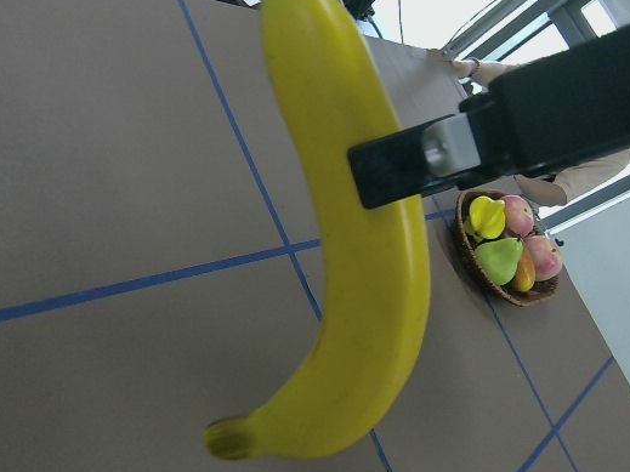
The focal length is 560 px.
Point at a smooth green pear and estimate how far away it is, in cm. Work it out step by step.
Pixel: (499, 255)
Endpoints: (498, 240), (498, 284)
Size in the image = 284 - 240 = 44 px
Actual size ≈ 7.3 cm
Depth = focal length * actual size / size in the image = 560 * 7.3 / 44 = 92.9 cm
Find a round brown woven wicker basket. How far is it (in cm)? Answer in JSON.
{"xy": [543, 289], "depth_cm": 105.3}
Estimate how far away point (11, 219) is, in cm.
48.0
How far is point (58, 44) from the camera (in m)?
0.60
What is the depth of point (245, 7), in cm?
87.9
